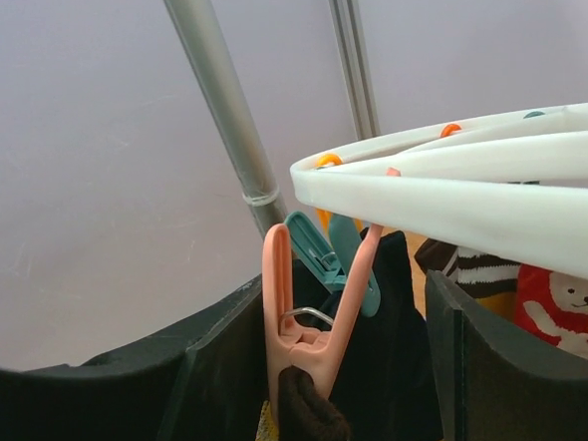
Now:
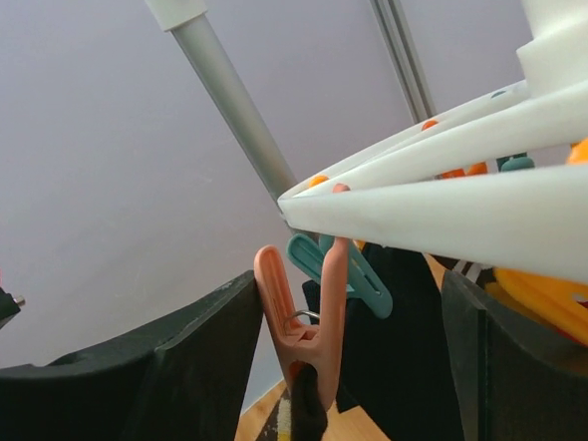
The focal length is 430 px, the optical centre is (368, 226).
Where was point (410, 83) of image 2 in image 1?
[357, 91]
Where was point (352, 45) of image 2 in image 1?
[305, 41]
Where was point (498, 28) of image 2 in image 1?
[456, 53]
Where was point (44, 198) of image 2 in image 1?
out of view
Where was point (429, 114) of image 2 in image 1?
[371, 125]
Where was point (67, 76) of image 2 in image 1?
out of view
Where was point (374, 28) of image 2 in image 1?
[329, 29]
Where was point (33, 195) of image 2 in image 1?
out of view
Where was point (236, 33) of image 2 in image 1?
out of view
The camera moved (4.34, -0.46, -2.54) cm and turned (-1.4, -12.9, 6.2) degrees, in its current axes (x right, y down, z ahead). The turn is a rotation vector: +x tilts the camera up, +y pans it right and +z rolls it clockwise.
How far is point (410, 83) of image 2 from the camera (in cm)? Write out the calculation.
In image 1: (357, 91)
Lens distortion: small
Corrected for the turn = (357, 91) rotated by (1.4, 12.9, -6.2) degrees = (439, 74)
Disparity in x = 439 − 410 = 29 px
Pixels from centre = 439 − 368 = 71 px
Depth = (focal length × move right − pixels from centre × move ahead) ÷ disparity = (430 × 4.34 − 71 × (-2.54)) ÷ 29 = (1866.2 − (-180.34)) ÷ 29 = 2046.54 ÷ 29 = 70.6 cm
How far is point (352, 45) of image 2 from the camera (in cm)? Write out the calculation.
In image 1: (305, 41)
Lens distortion: small
Corrected for the turn = (305, 41) rotated by (1.4, 12.9, -6.2) degrees = (382, 34)
Disparity in x = 382 − 352 = 30 px
Pixels from centre = 382 − 368 = 14 px
Depth = (focal length × move right − pixels from centre × move ahead) ÷ disparity = (430 × 4.34 − 14 × (-2.54)) ÷ 30 = (1866.2 − (-35.56)) ÷ 30 = 1901.76 ÷ 30 = 63.4 cm
